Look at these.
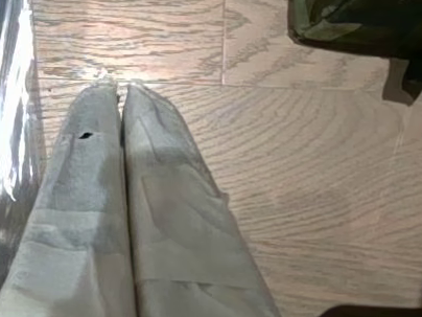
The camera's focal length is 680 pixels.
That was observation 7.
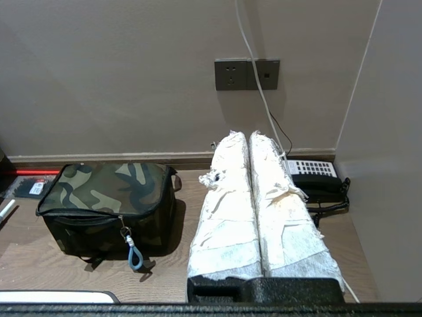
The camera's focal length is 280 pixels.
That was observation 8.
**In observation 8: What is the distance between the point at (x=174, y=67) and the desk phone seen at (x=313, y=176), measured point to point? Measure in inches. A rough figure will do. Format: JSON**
{"result_in": 21}

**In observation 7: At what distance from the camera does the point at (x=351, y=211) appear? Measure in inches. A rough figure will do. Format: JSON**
{"result_in": 25}

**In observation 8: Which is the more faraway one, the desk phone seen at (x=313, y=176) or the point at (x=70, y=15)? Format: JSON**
{"result": "desk phone seen at (x=313, y=176)"}

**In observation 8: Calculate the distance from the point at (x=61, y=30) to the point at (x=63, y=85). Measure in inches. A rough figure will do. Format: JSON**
{"result_in": 6}

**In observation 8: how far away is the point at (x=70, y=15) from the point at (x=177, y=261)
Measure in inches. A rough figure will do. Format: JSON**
{"result_in": 27}

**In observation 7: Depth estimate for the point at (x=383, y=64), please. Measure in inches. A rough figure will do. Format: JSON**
{"result_in": 25}

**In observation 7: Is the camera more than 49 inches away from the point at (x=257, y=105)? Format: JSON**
{"result": false}

